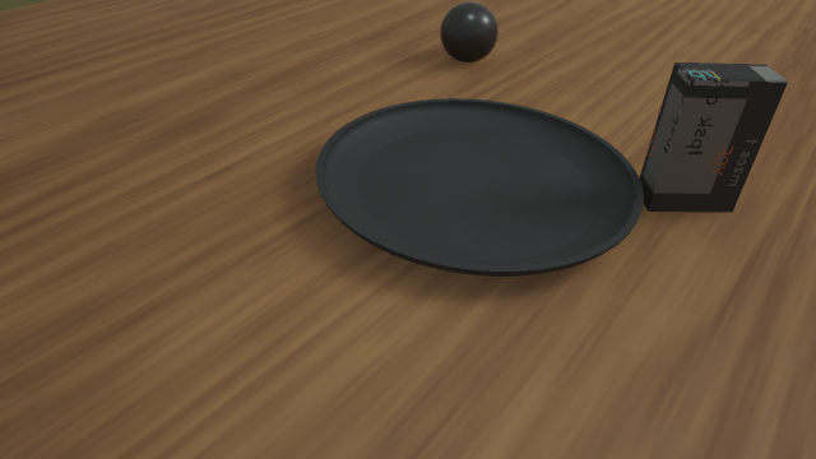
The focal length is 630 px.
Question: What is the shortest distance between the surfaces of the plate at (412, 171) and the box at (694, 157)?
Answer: about 0.4 cm

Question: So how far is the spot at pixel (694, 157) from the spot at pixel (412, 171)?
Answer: about 14.0 cm

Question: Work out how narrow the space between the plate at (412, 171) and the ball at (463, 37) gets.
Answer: about 7.9 cm

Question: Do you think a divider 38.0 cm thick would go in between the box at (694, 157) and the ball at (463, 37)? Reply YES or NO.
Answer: NO

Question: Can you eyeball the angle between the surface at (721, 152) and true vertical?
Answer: about 0 deg

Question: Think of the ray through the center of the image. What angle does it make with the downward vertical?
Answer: about 53 deg

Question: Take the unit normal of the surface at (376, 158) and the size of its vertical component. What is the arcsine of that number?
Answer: about 89 deg

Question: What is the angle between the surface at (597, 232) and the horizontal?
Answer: about 19 deg

